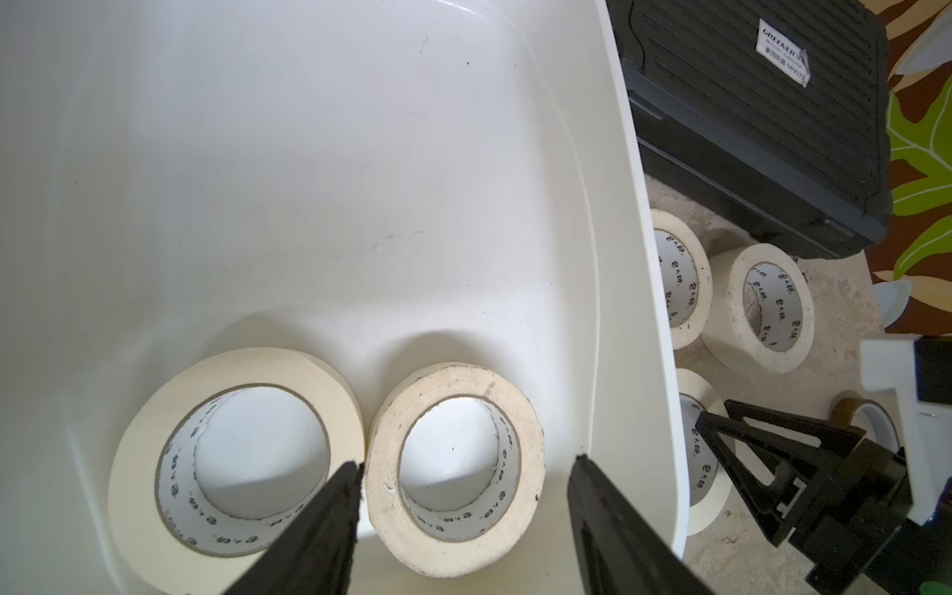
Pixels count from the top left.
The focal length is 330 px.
If things can only be pushed rightward in the camera's view, which of the clean roll at (235, 368) or the grubbier roll at (455, 381) should be pushed to widen the gap between them?
The grubbier roll

Using clock directions with 12 straight ahead, is the clean roll at (235, 368) nearer 3 o'clock or 9 o'clock for someone behind the camera facing the same way?
9 o'clock

